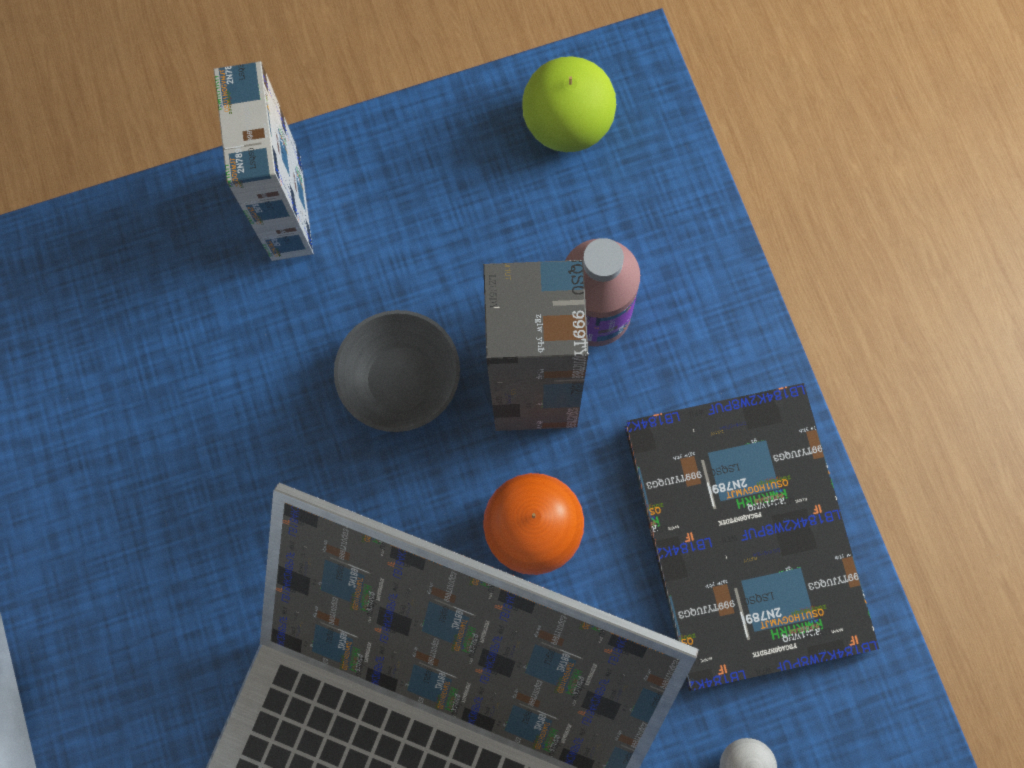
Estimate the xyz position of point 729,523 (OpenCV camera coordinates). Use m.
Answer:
(0.173, 0.111, 1.006)

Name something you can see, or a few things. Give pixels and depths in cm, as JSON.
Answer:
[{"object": "book", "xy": [749, 536], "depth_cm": 100.3}, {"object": "box", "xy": [262, 160], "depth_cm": 93.2}]

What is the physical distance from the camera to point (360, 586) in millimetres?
905

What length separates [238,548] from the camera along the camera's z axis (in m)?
1.028

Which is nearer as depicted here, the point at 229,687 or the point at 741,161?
the point at 229,687

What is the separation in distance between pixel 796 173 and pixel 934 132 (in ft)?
0.680

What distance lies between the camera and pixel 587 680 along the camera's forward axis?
88.8 cm

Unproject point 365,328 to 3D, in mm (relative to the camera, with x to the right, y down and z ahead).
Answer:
(-121, -46, 1047)

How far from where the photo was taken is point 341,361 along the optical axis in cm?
103.9

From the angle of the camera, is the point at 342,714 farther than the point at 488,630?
Yes

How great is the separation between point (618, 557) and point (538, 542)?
9.5 centimetres

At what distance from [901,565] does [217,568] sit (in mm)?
965

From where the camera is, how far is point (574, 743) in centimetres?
94.2

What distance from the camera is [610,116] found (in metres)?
1.068

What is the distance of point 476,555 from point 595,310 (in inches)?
8.72

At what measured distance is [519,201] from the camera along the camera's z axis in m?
1.101

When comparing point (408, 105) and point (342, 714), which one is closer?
point (342, 714)

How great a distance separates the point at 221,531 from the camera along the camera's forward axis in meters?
1.032
